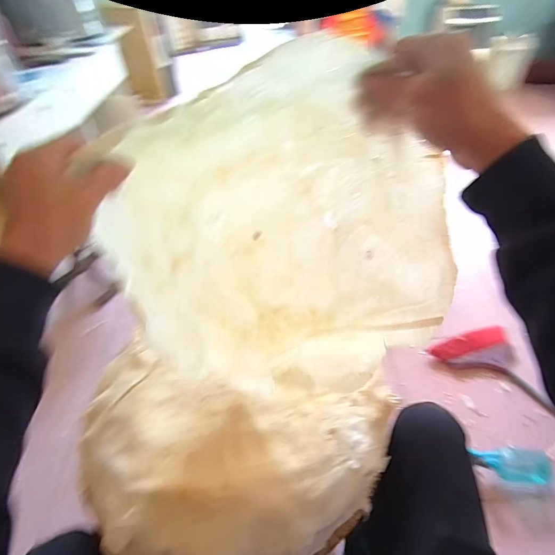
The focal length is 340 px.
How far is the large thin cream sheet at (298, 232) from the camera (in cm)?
37.5
